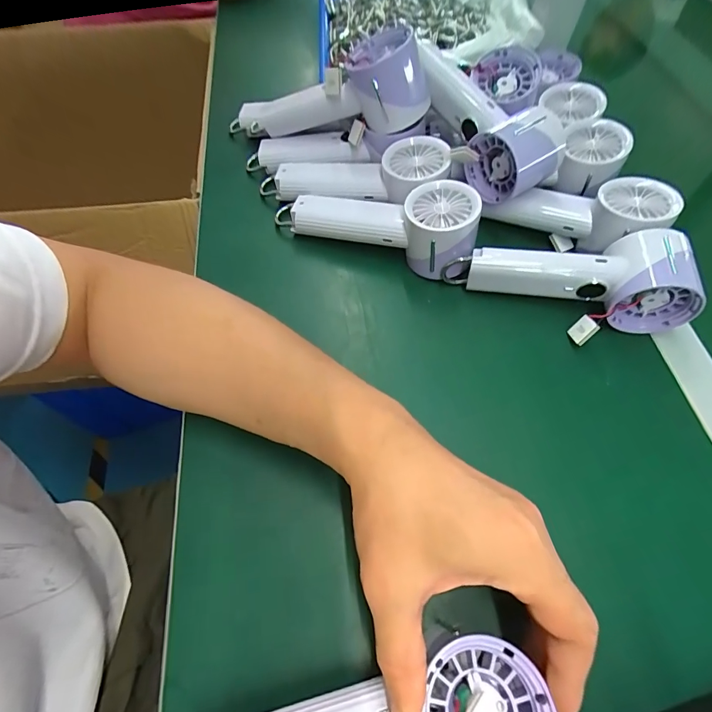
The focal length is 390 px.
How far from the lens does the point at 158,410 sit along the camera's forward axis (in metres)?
1.056

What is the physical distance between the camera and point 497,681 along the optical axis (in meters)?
0.192

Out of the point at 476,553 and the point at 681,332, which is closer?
the point at 476,553

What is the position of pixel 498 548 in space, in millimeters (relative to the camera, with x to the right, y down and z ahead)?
(62, 84, 171)

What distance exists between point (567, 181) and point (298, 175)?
265mm

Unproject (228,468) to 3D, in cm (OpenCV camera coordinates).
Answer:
(-9.3, 8.2, 28.7)

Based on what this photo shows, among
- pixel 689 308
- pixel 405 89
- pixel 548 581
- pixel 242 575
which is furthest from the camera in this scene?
pixel 405 89

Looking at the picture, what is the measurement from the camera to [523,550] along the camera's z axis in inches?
6.71

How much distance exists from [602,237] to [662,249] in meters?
0.053

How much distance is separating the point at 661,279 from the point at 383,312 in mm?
212

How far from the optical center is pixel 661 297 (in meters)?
0.312

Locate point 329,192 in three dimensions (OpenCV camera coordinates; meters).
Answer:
(-0.026, -0.163, 0.393)

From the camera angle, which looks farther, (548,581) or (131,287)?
(131,287)

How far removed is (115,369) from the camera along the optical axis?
26.8 centimetres

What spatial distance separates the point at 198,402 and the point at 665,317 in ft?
1.231

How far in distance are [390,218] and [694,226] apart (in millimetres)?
850

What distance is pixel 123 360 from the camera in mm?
263

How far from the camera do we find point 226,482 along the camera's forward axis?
0.936 ft

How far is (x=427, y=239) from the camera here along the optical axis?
0.324 m

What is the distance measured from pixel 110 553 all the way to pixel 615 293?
0.521 metres

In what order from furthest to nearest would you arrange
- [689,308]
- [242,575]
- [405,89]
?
[405,89], [689,308], [242,575]

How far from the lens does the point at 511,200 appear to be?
0.361m

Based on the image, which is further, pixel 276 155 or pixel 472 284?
pixel 276 155
